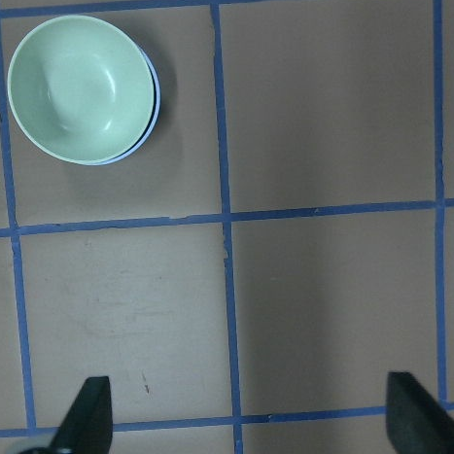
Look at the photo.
> What left-right shift would put the TCP in line with the green bowl at <79, 77>?
A. left by 156 millimeters
B. right by 156 millimeters
A
> Measured only along the gripper's pointing direction, how far away from the fingertips is the green bowl at <79, 77>?
A. 79 millimeters
B. 344 millimeters
C. 129 millimeters
D. 211 millimeters
B
> Is moving up or moving down in the wrist cam view what aims the gripper at the green bowl at <79, 77>?
A. down
B. up
B
